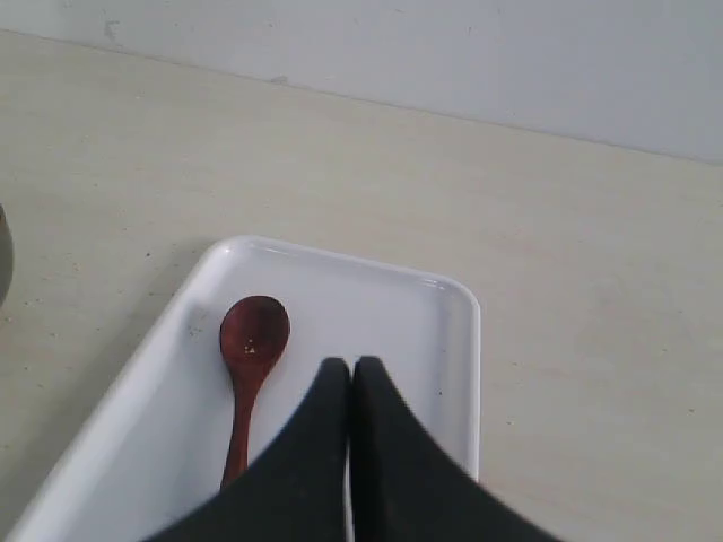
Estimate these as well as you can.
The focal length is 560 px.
<question>How much should the claw move across and up or down to aim at the tray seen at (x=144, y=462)? (in inches)</question>
<answer>You'd go 4.1 inches to the left and 5.0 inches down.</answer>
<question>After going 10 inches forward, am I still short of the tray?</question>
<answer>No</answer>
